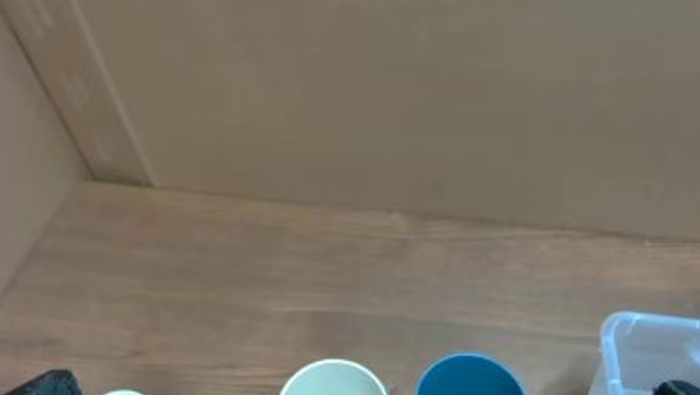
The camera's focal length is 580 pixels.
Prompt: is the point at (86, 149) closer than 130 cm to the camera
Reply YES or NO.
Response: YES.

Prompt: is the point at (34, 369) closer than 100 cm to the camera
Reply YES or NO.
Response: YES.

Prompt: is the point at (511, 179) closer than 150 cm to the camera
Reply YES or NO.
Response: YES.

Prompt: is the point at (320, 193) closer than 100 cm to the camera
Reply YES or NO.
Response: YES.

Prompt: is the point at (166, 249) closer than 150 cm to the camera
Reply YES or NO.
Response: YES.

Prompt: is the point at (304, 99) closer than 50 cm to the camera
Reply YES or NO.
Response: NO.

